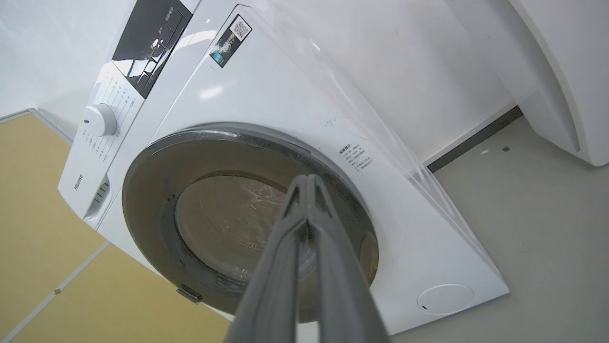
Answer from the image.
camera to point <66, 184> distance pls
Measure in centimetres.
Around 50.9 centimetres.

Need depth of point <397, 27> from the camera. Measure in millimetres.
About 677 millimetres from the camera.

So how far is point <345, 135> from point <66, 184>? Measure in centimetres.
approx 62.6 centimetres

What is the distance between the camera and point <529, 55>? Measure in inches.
Somewhere near 16.0 inches.

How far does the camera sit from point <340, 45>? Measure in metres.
I'd say 0.719 metres.

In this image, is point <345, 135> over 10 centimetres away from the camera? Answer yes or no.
Yes.

